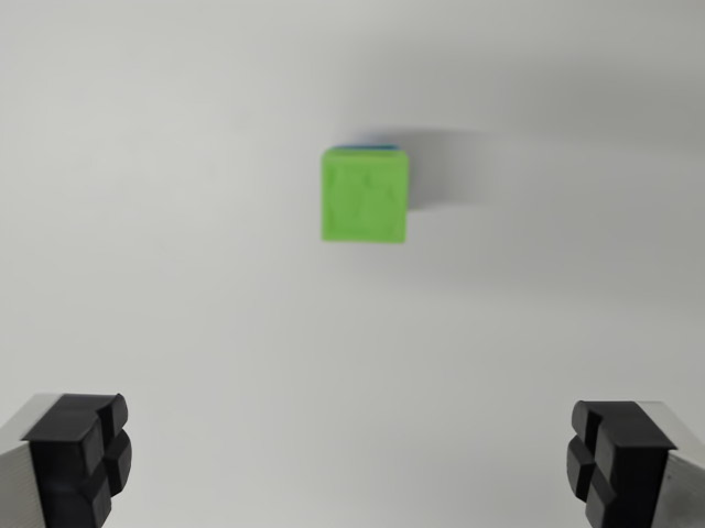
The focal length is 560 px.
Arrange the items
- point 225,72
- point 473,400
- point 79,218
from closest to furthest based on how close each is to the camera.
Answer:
point 225,72
point 79,218
point 473,400

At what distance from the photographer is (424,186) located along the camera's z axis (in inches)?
17.82

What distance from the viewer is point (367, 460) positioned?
525 millimetres

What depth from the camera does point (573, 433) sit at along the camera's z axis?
513 mm

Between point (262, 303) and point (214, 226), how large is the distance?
0.077 m

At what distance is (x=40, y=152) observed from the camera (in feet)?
1.476

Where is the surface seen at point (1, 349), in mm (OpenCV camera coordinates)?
(-319, 74, 498)

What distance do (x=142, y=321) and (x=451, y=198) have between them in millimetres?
286

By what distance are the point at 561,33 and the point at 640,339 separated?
0.264m

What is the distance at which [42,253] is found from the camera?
474mm

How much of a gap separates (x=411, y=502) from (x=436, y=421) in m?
0.089

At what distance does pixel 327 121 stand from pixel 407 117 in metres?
0.062

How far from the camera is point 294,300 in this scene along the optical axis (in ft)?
1.581

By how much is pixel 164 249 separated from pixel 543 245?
317 millimetres

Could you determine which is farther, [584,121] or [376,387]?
[376,387]

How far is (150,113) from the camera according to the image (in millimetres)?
440

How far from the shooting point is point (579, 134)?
440 millimetres

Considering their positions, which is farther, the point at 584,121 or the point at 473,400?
the point at 473,400

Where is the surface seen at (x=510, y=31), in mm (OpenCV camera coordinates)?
(112, -176, 420)

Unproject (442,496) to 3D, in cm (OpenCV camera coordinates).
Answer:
(7.7, 22.0, 53.4)

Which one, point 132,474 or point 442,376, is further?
point 132,474

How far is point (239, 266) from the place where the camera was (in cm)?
47.4

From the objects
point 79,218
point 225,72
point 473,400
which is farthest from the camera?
point 473,400
